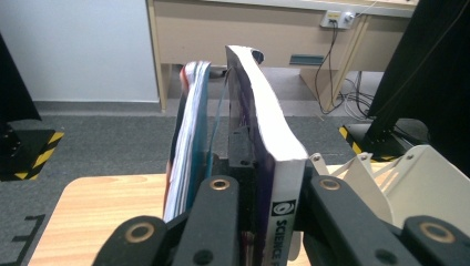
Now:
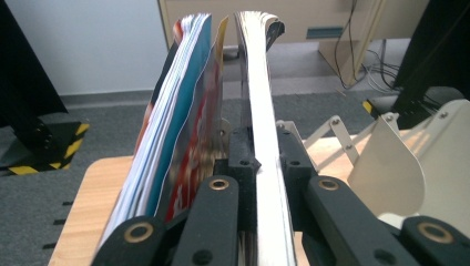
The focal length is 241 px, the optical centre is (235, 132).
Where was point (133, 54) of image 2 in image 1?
[118, 66]
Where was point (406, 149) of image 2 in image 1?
[376, 186]
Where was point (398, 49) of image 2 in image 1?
[372, 80]
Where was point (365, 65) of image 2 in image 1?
[342, 93]
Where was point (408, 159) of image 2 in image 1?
[378, 195]
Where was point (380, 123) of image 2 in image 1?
[356, 161]
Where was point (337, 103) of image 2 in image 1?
[316, 127]
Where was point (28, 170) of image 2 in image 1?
out of view
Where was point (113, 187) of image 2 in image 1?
[92, 209]
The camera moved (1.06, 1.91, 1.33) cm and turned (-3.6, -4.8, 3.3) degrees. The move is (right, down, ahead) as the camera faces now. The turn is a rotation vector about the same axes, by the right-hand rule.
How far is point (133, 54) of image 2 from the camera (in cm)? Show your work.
In image 1: (118, 66)
Lens distortion: small
With the camera's turn undone = (118, 66) rotated by (3.6, 4.8, -3.3) degrees = (136, 58)
Shift in y = 58 - 54 = 4 px, too small to triangulate
Depth by eye: about 138.6 cm
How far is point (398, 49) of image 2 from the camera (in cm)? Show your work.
In image 1: (372, 80)
Lens distortion: small
With the camera's turn undone = (372, 80) rotated by (3.6, 4.8, -3.3) degrees = (399, 52)
Shift in y = 52 - 49 = 3 px, too small to triangulate
Depth by eye: about 177.7 cm
